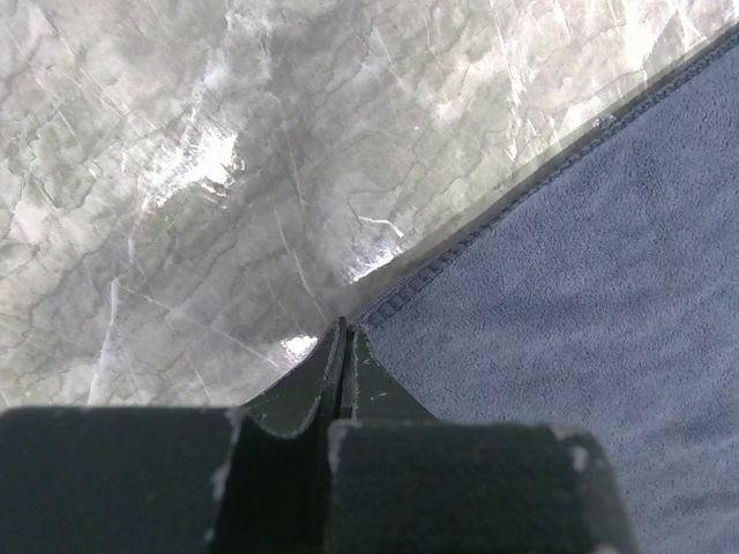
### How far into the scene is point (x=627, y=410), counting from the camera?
Roughly 203 millimeters.

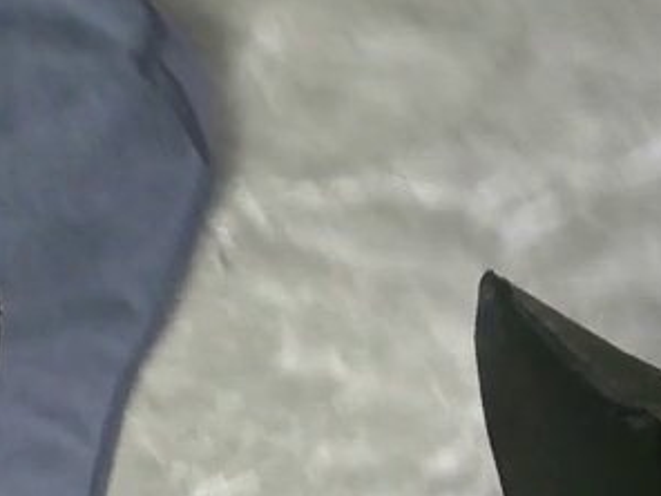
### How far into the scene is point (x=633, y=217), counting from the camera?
Roughly 262 millimeters.

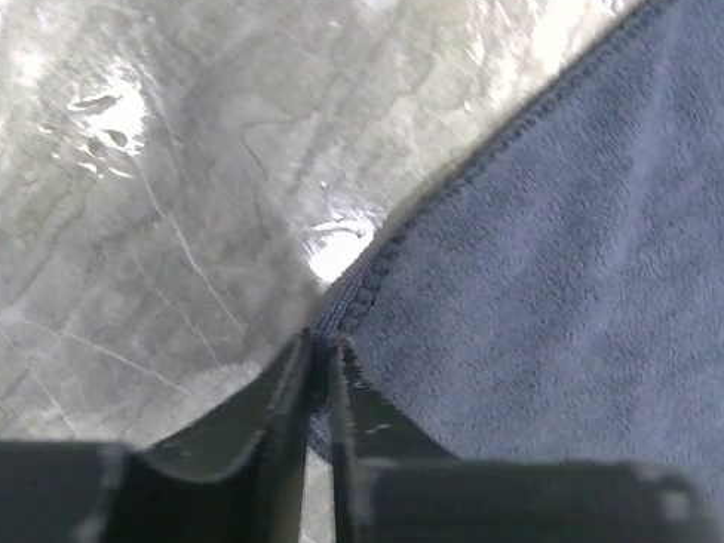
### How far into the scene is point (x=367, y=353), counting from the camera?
Roughly 159 millimeters.

